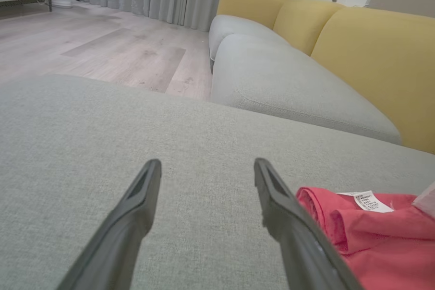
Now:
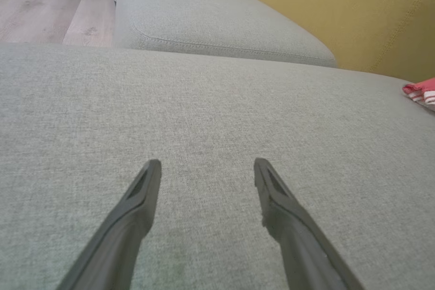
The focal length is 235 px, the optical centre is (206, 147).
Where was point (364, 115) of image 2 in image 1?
[401, 180]
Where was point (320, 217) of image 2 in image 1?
hidden
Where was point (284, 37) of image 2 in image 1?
[354, 112]
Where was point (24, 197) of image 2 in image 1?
[216, 173]
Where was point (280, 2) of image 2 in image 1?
[355, 79]
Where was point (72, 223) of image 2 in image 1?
[236, 188]
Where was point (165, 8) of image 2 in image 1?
[260, 79]
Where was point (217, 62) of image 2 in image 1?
[299, 127]
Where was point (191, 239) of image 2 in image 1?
hidden
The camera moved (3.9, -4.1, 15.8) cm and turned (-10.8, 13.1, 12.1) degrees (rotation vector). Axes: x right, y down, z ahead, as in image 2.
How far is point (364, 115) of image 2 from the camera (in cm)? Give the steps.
In image 1: (401, 180)
Lens distortion: too large to triangulate
Depth ≈ 24.9 cm
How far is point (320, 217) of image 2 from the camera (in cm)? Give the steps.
In image 1: hidden, so can't triangulate
Depth ≈ 13.8 cm
